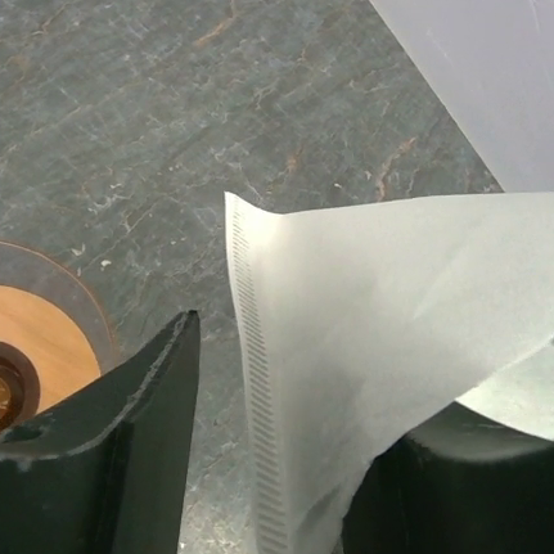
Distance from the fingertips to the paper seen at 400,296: 0.05 metres.
